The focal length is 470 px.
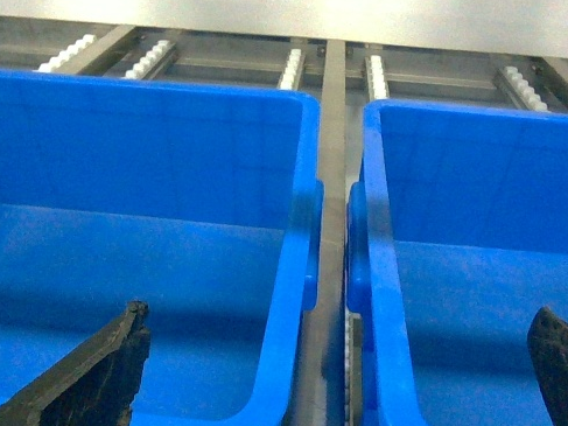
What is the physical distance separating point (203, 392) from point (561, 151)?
37.8cm

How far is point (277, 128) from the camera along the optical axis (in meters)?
0.431

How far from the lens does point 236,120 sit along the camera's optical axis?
16.94 inches

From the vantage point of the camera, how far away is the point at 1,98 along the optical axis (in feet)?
1.465

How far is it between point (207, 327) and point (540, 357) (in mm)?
350

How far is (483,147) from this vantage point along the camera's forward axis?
1.381ft

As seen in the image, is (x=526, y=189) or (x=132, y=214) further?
(x=132, y=214)

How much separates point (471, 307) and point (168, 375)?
0.284 meters

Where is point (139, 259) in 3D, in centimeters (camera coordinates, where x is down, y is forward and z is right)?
(4.8, 47.6, -14.7)

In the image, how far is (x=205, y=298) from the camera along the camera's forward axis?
1.442 ft

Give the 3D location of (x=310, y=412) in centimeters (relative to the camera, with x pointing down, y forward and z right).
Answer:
(14.8, 33.9, 2.0)

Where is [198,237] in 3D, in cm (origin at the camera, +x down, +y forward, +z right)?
(2.7, 49.9, -9.1)

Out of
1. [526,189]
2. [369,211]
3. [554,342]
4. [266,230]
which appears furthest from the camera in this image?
[266,230]

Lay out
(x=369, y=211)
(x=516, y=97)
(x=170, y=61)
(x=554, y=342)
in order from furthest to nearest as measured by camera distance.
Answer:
(x=170, y=61) > (x=516, y=97) > (x=369, y=211) > (x=554, y=342)

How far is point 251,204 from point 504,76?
76.5 centimetres

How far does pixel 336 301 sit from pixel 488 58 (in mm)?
835

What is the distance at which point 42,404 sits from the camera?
69mm

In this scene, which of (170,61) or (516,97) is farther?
(170,61)

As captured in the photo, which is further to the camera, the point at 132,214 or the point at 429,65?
the point at 429,65

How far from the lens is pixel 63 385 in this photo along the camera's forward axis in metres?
0.073

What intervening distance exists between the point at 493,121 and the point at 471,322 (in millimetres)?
185

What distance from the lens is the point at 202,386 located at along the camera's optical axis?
36.7 centimetres

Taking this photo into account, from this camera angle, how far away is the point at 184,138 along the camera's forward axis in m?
0.449
